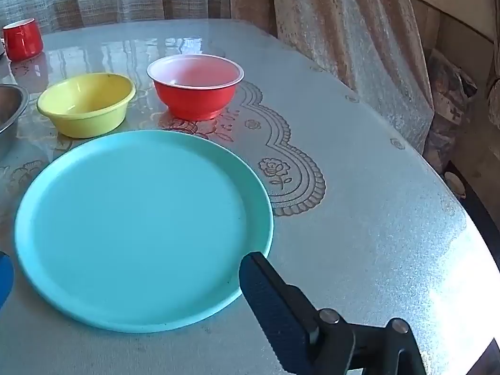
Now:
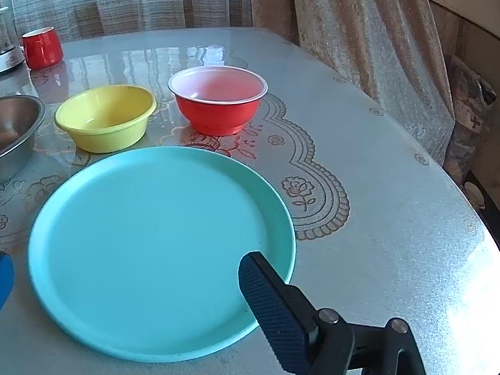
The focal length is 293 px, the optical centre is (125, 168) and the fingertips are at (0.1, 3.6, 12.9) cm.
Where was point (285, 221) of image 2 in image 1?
[263, 201]
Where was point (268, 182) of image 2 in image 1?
[246, 163]
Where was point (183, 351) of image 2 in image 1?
[168, 320]
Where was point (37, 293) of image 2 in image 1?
[25, 272]
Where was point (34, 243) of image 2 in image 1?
[20, 225]
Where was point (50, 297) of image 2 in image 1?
[38, 276]
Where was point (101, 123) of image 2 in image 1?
[83, 109]
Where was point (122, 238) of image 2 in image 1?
[106, 217]
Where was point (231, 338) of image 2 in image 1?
[215, 307]
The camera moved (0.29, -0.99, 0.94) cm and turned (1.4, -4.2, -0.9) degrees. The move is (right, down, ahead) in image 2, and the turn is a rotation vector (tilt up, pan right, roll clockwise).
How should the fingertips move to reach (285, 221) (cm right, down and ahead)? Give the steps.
Same point in image 1: (263, 201)
Lens distortion: too large to triangulate
Depth ≈ 19.7 cm
Right of the camera ≈ 12.2 cm
Down from the camera ≈ 4.0 cm
Offset = (right, down, depth) − fingertips = (12.2, 4.0, 19.7) − (0.1, 3.6, 12.9) = (12.1, 0.4, 6.8) cm
Between the fingers? no
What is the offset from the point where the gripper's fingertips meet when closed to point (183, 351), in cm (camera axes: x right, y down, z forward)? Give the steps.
Same point in image 1: (168, 320)
Lens distortion: too large to triangulate
Depth ≈ 14.1 cm
Right of the camera ≈ 3.3 cm
Down from the camera ≈ 10.4 cm
Offset = (right, down, depth) − fingertips = (3.3, 10.4, 14.1) − (0.1, 3.6, 12.9) = (3.2, 6.8, 1.2) cm
Between the fingers? no
